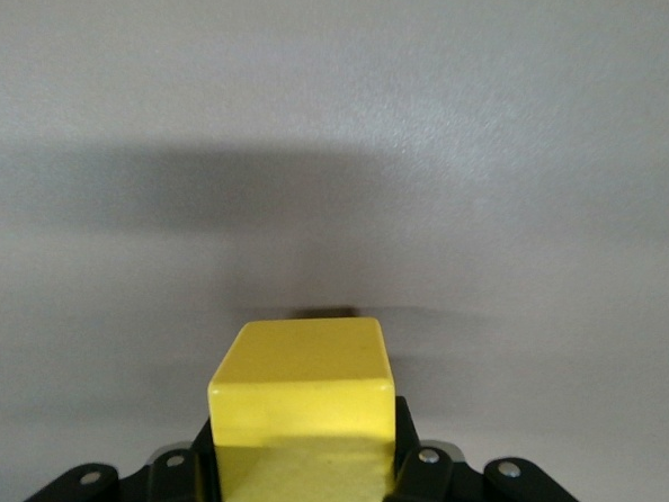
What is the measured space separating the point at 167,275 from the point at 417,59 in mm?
123

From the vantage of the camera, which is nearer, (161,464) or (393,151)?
(161,464)

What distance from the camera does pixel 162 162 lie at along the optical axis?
161 mm

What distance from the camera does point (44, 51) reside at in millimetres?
154

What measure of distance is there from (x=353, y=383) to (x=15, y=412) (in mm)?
157

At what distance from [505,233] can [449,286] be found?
0.096 ft

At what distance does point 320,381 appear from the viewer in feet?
0.38

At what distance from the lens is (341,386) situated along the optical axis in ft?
0.37

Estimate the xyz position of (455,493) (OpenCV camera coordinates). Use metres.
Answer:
(0.029, 0.059, 0.103)

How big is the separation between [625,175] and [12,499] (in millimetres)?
286

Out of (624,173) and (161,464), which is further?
(624,173)

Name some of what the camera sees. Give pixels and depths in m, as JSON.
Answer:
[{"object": "cube", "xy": [303, 420], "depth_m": 0.115}]

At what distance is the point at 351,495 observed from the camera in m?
0.12

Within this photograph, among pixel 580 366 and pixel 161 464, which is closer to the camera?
pixel 161 464

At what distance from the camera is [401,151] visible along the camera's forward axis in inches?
6.30

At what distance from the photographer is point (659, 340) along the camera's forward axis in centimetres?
17.4

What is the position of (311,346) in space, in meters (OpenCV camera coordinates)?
(-0.007, 0.030, 0.137)

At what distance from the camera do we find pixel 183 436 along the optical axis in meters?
0.18
